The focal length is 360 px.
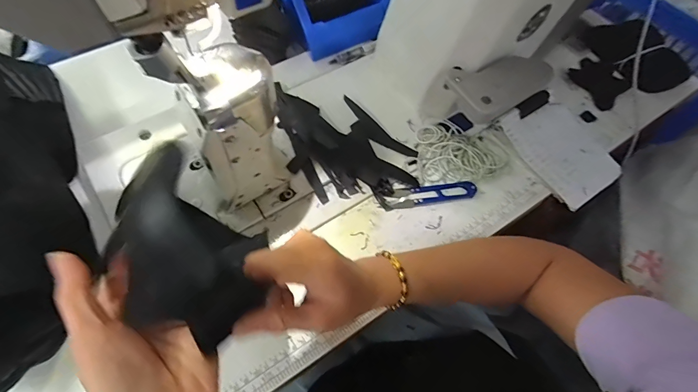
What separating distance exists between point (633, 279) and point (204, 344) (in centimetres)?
50.1

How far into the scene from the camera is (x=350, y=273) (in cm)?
26.4

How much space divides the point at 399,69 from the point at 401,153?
0.379 feet

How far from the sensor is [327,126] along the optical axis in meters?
0.45

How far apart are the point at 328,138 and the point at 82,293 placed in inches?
11.28

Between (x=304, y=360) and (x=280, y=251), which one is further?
(x=304, y=360)

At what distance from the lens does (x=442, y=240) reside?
0.41 meters

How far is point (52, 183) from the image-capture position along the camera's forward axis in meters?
0.36

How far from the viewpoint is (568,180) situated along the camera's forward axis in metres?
0.44

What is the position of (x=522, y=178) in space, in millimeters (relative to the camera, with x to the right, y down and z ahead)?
(215, -22, 447)

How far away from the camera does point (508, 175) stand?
1.469ft

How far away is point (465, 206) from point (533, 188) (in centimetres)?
9.0

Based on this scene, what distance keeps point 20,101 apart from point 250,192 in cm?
27.8

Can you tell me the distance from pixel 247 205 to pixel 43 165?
20.8 centimetres

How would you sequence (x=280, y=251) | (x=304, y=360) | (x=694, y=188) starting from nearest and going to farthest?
(x=280, y=251) → (x=304, y=360) → (x=694, y=188)

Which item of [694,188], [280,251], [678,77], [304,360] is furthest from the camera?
[678,77]

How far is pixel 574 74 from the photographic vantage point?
0.53 m

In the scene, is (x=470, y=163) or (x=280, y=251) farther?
(x=470, y=163)

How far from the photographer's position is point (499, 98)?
387mm

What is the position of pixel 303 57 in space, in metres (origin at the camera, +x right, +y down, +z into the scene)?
(-0.063, -0.189, 0.492)

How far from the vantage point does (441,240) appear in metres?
0.41

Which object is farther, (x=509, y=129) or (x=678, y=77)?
(x=678, y=77)

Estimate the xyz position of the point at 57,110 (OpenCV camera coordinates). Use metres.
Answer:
(-0.364, -0.106, 0.451)
